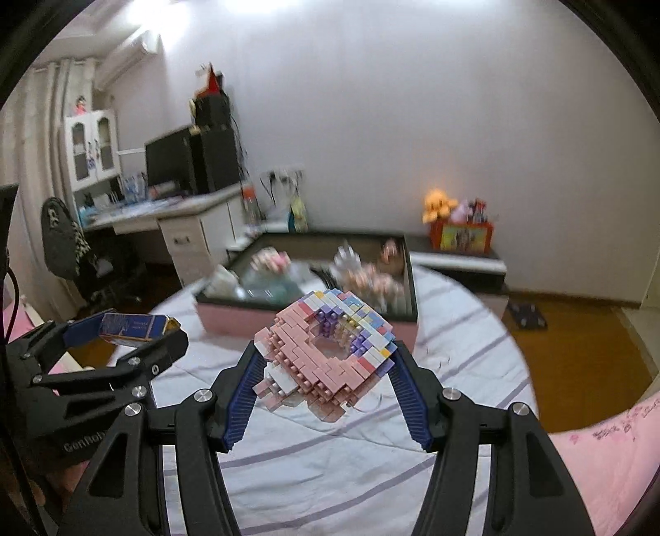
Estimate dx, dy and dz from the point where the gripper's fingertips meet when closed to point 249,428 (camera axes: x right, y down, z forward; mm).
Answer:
(-69, 95, 67)

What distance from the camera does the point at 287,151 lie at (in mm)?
1288

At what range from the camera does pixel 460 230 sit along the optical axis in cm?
110.1

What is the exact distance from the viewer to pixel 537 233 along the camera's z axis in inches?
45.07

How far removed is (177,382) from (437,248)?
1.24 metres

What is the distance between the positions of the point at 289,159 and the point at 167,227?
2.495ft

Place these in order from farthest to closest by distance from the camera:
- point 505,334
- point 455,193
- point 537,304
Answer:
point 537,304, point 455,193, point 505,334

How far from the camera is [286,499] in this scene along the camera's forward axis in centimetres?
13.8

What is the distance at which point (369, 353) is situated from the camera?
97mm

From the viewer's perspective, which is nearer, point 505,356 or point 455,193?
point 505,356

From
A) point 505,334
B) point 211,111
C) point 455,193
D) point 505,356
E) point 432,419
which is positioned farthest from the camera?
point 455,193

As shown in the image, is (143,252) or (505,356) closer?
(505,356)

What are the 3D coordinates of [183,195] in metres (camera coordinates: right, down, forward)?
(-0.863, -0.531, 1.316)

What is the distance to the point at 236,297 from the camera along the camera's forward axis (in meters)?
0.31

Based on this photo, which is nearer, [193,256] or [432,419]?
[432,419]

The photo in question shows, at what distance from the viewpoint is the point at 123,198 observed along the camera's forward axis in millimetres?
1688

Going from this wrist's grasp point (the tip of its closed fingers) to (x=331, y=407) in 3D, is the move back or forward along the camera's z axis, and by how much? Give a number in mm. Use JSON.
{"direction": "back", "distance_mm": 39}

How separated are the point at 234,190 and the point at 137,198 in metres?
1.13

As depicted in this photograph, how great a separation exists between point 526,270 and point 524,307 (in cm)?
24.6

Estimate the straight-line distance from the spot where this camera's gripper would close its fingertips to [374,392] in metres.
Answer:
0.13

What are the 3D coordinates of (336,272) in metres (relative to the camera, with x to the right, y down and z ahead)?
(0.016, -0.015, 0.361)

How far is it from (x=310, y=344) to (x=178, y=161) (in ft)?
5.60

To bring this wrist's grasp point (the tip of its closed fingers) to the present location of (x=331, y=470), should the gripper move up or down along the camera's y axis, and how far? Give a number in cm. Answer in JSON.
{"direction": "down", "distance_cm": 11.1}

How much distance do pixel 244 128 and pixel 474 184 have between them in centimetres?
135.3

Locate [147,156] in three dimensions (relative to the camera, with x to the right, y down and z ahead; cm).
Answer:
(-125.3, -89.5, 130.6)

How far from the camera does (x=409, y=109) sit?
3.368ft

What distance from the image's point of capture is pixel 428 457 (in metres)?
0.16
